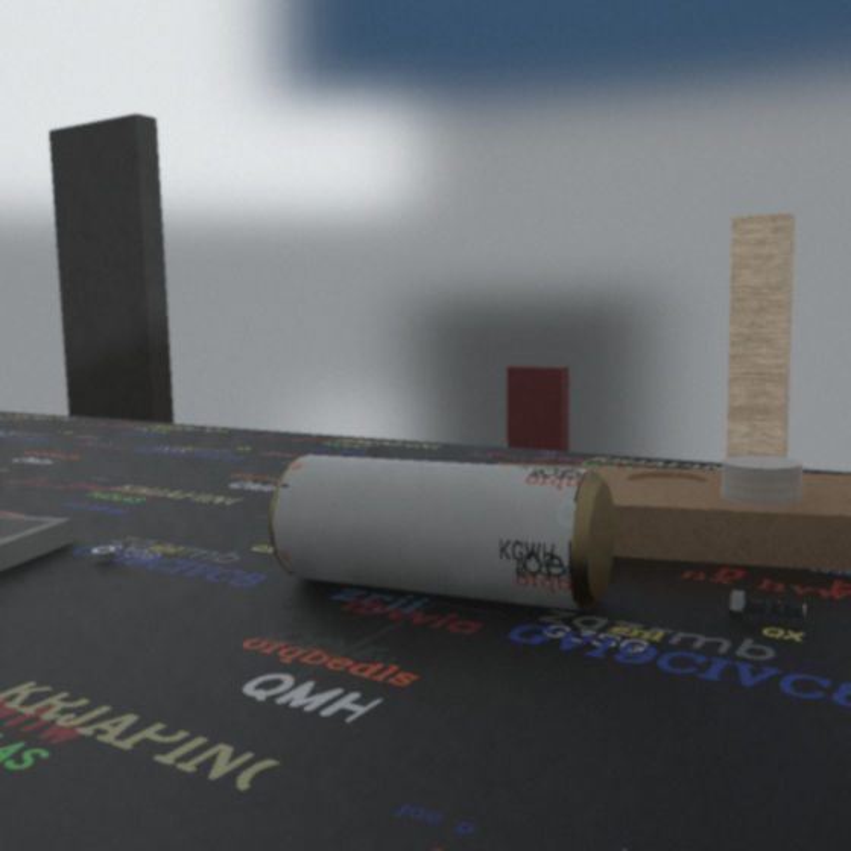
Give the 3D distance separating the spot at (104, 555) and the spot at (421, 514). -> 171mm
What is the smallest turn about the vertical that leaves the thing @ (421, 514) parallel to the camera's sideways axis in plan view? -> 24°
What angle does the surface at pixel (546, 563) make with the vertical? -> 6°
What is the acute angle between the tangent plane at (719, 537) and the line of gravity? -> 0°
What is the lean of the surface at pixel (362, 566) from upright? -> 28°
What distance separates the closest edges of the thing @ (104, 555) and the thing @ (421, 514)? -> 95mm
